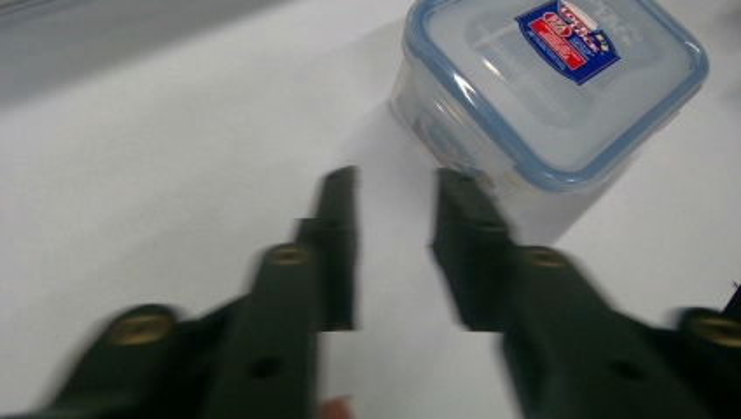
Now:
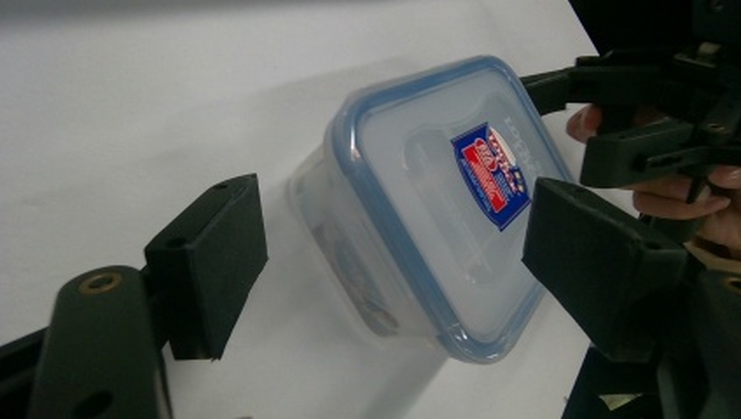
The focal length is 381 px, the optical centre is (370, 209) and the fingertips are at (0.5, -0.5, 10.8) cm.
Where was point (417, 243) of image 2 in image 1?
[487, 97]
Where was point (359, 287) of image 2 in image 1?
[454, 157]
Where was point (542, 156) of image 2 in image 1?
[638, 16]
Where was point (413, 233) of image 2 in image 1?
[482, 90]
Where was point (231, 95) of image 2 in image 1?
[338, 46]
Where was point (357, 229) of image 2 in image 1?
[437, 102]
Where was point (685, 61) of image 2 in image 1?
out of view
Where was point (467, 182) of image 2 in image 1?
[536, 48]
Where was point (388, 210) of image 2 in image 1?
[457, 75]
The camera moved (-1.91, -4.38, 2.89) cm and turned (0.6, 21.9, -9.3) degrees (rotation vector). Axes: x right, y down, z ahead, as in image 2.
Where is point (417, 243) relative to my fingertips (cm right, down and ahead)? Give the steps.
Same point in image 1: (487, 97)
Lens distortion: small
With the camera's turn undone = (487, 97) rotated by (-0.6, -21.9, 9.3) degrees = (354, 114)
Disparity in y = 114 - 243 = -129 px
Pixels from centre = 114 - 209 = -95 px
Depth = (focal length * move down - pixels from centre * move ahead) / disparity = (381 * (-4.38) - (-95) * 2.89) / (-129) = (-1668.78 - (-274.55)) / (-129) = -1394.23 / (-129) = 10.8 cm
Right of the camera = (x - centre x) * depth / focal length = (417 - 370) * 10.8 / 381 = 1.3 cm
Down from the camera = (y - centre y) * depth / focal length = (243 - 209) * 10.8 / 381 = 1.0 cm
From the fingertips = (right, down, depth) - fingertips = (1.3, 1.0, 10.8) - (0.5, -0.5, 10.8) = (0.8, 1.5, 0.0) cm
Between the fingers? maybe
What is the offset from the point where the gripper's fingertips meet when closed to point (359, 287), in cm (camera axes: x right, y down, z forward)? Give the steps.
Same point in image 1: (454, 157)
Lens distortion: small
With the camera's turn undone = (454, 157) rotated by (-0.6, -21.9, 9.3) degrees = (314, 164)
Disparity in y = 164 - 287 = -123 px
Pixels from centre = 164 - 209 = -45 px
Depth = (focal length * move down - pixels from centre * move ahead) / disparity = (381 * (-4.38) - (-45) * 2.89) / (-123) = (-1668.78 - (-130.05)) / (-123) = -1538.73 / (-123) = 12.5 cm
Right of the camera = (x - centre x) * depth / focal length = (359 - 370) * 12.5 / 381 = -0.4 cm
Down from the camera = (y - centre y) * depth / focal length = (287 - 209) * 12.5 / 381 = 2.6 cm
From the fingertips = (right, down, depth) - fingertips = (-0.4, 2.6, 12.5) - (0.5, -0.5, 10.8) = (-0.9, 3.1, 1.7) cm
Between the fingers? no
